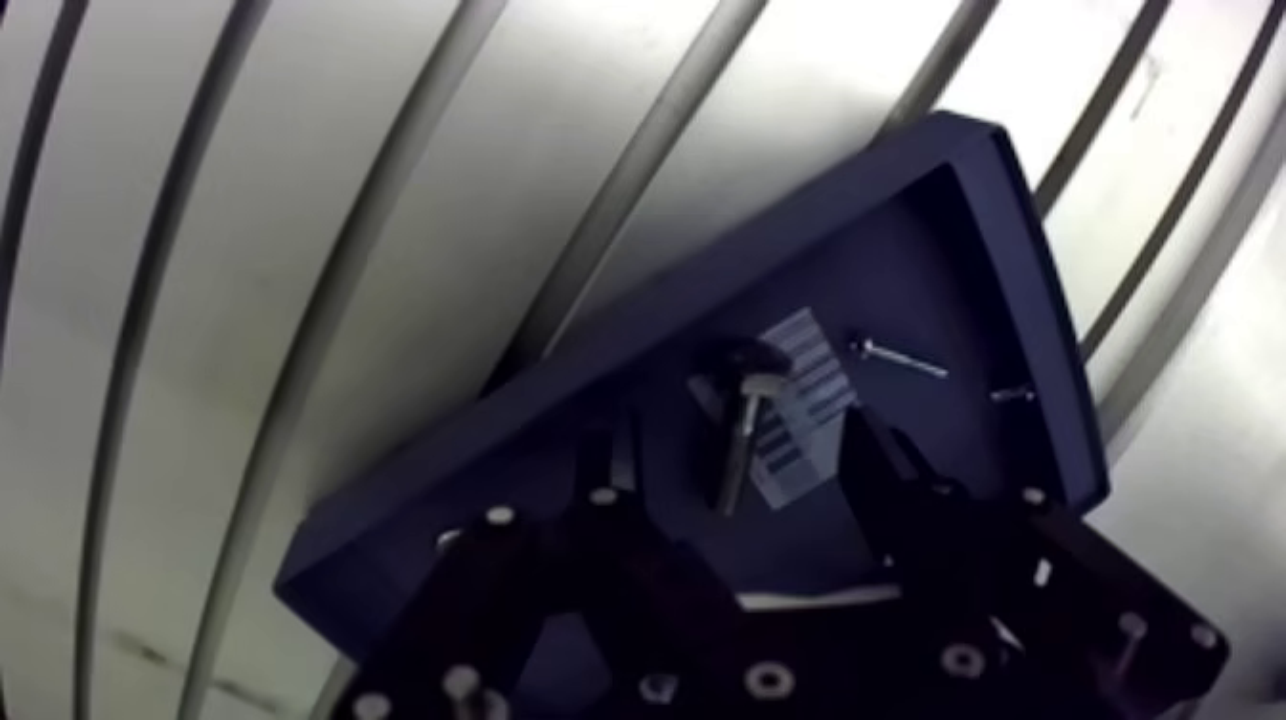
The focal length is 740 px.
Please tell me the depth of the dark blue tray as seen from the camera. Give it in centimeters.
17.2 centimetres.

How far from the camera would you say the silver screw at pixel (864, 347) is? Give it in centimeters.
17.6 centimetres.

